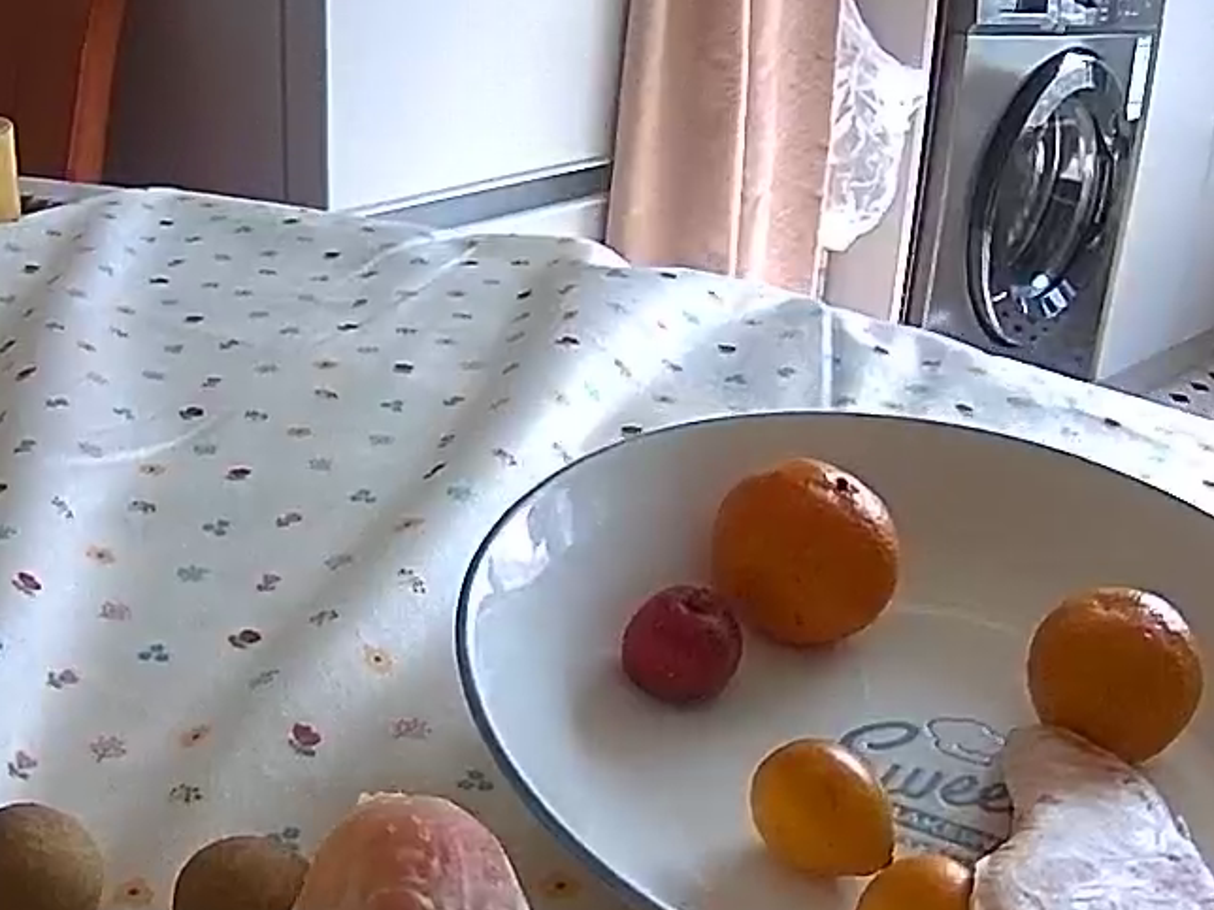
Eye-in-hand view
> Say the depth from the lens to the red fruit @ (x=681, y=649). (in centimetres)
29.7 cm
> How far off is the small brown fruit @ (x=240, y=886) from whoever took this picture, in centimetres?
23.6 cm
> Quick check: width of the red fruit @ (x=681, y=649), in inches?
1.0 in
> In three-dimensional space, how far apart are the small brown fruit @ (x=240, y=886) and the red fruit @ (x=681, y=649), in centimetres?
11.2 cm
